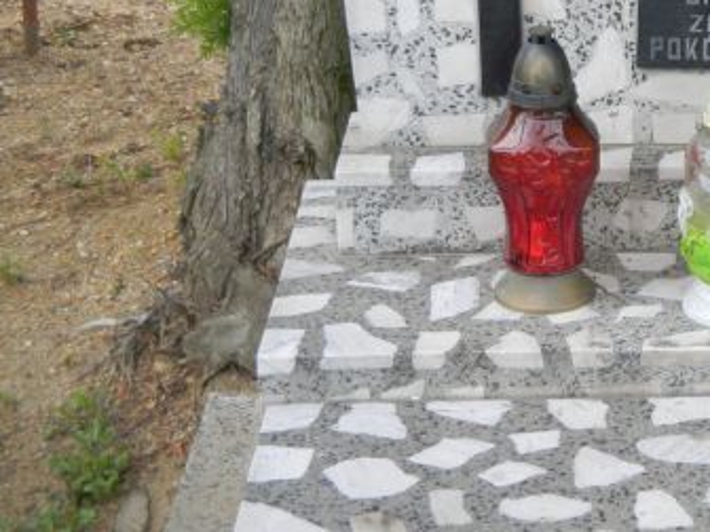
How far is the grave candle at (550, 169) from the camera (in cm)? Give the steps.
Edge pixels: (543, 24), (543, 314)
True size ~ 30.0 cm
Apparent size = 314 - 24 = 290 px
Focal length ~ 2350 px
Distance = focal length * true size / apparent size = 2350 * 30.0 / 290 = 243.1 cm
